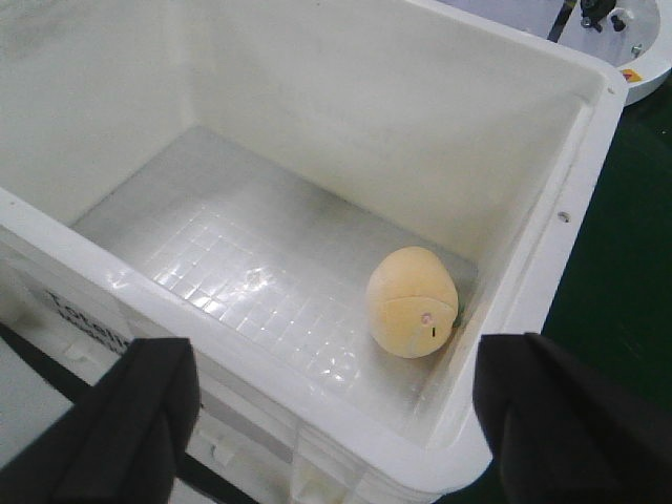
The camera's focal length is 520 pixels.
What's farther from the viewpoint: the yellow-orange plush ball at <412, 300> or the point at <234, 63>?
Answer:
point at <234, 63>
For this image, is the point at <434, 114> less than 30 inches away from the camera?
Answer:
Yep.
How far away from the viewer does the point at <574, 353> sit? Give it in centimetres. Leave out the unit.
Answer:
45.1
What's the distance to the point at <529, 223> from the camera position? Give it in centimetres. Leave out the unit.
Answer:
27.2
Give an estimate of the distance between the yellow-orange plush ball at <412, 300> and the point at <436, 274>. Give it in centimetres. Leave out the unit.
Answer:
2.9
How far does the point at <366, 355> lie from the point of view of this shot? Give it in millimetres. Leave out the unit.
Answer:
422
